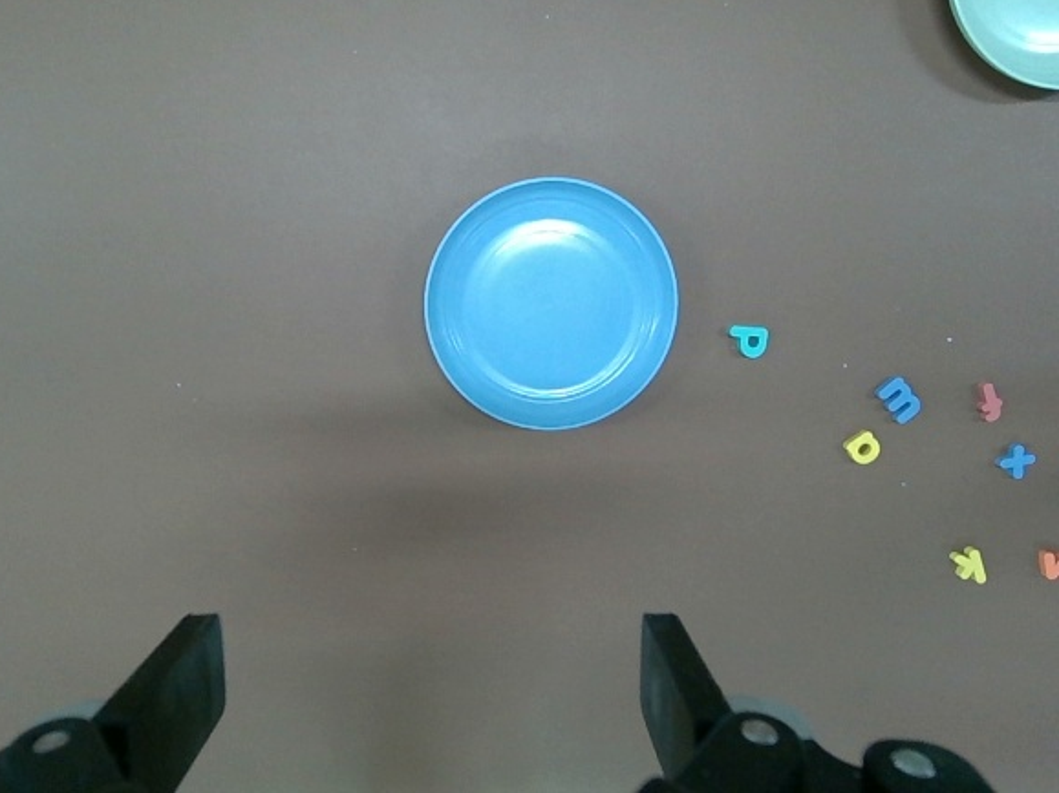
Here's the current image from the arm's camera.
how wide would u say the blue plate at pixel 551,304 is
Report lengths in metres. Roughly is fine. roughly 0.20 m
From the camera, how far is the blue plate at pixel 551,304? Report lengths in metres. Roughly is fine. roughly 0.57 m
